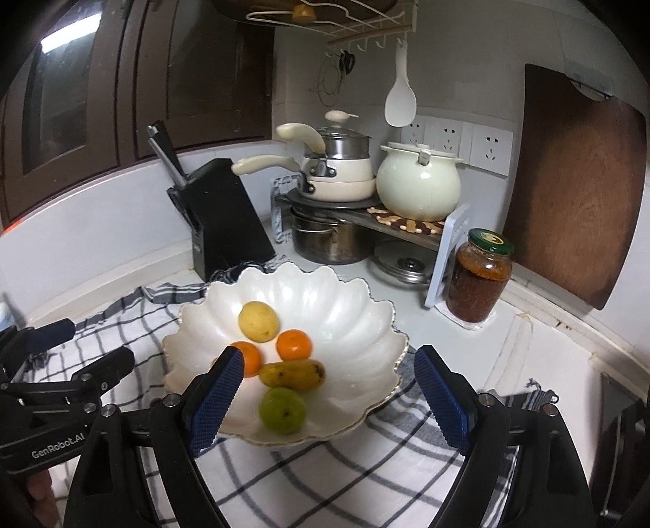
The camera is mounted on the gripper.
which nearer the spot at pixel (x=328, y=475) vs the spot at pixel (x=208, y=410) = The spot at pixel (x=208, y=410).
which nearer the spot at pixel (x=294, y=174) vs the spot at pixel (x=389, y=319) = The spot at pixel (x=389, y=319).
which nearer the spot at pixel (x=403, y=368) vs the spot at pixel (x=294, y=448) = The spot at pixel (x=294, y=448).
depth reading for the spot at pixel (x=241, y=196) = 438 mm.
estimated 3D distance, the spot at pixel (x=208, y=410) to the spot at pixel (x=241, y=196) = 435 mm.
